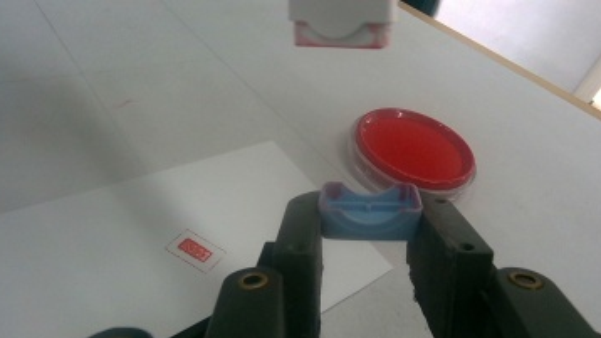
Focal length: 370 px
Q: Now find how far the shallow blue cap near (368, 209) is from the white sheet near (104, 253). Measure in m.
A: Approximately 0.118m.
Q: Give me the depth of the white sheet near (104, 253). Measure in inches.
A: Approximately 5.6in.
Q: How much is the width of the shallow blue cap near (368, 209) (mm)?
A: Approximately 10mm.
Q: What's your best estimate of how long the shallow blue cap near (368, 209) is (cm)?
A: Approximately 2.2cm.
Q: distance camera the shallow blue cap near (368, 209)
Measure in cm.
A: Approximately 8.1cm.
